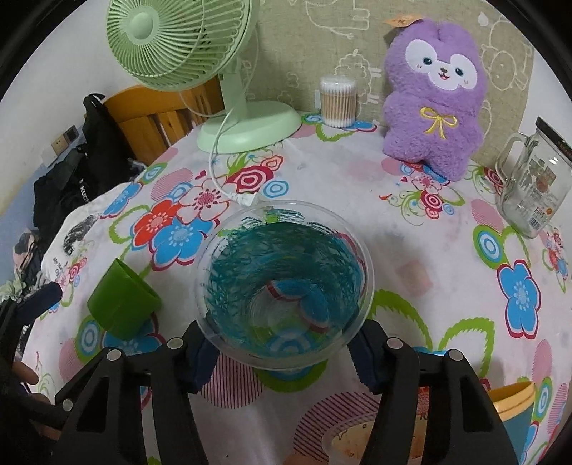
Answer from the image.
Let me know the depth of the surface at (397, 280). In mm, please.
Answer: 153
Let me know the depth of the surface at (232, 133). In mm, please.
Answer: 279
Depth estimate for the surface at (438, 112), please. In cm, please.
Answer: 16.3
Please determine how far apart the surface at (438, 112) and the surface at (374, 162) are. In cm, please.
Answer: 10.6
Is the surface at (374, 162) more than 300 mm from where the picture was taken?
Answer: no
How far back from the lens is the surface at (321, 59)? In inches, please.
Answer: 10.1
